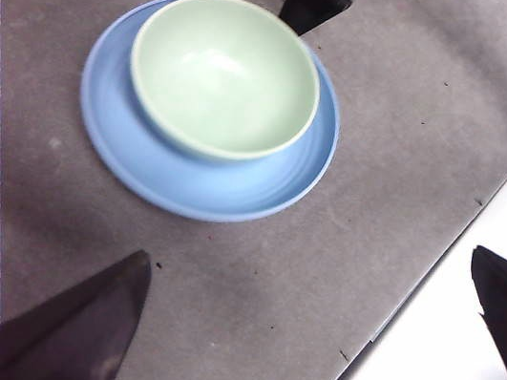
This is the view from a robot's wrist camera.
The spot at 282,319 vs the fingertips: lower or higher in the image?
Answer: The spot at 282,319 is lower in the image.
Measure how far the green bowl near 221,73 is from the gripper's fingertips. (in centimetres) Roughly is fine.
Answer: Around 30 cm, I'd say.
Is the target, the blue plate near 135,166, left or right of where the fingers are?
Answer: I'd say left.
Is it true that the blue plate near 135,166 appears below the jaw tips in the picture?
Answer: No.
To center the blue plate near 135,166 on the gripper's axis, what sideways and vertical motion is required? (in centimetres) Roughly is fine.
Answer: Go 13 cm to the left and 5 cm down.
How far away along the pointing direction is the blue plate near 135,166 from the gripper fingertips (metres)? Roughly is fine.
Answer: Something like 0.20 m.
